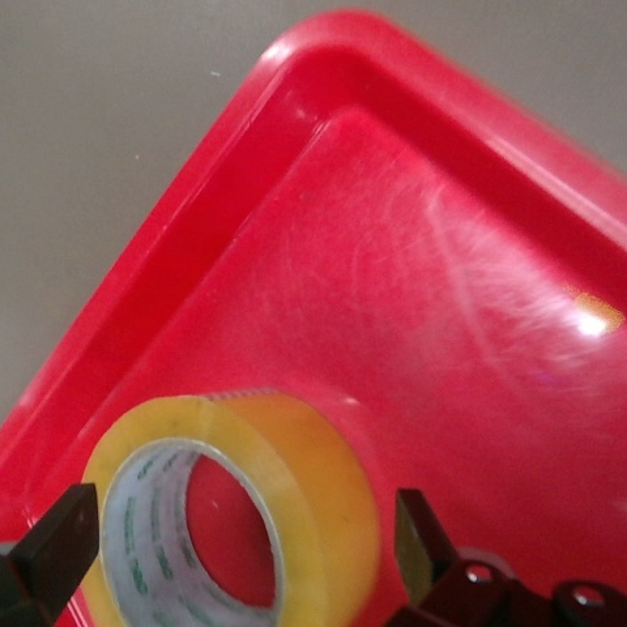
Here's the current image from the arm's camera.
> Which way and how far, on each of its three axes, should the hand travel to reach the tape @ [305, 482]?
Move the gripper 0.018 meters right, 0.003 meters up and 0.007 meters forward.
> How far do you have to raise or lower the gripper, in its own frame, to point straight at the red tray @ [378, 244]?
The up/down offset of the red tray @ [378, 244] from the tool axis, in the gripper frame, is 0.083 meters up.
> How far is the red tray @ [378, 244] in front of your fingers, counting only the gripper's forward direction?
0.048 meters ahead.
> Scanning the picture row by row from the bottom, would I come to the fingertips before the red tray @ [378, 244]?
Yes.
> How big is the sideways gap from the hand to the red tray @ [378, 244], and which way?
My estimate is 0.049 meters right.
